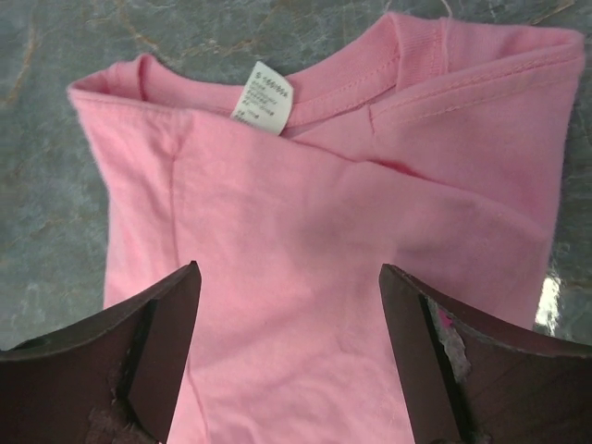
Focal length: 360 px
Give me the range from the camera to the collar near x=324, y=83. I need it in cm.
approximately 16.5 cm
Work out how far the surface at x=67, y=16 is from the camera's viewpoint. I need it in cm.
approximately 25.9 cm
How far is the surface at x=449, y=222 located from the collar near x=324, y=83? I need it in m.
approximately 0.083 m
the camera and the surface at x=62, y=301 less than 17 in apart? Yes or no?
yes
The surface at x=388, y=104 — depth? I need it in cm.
approximately 14.8 cm
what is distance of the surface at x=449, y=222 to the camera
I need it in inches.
approximately 5.5 in
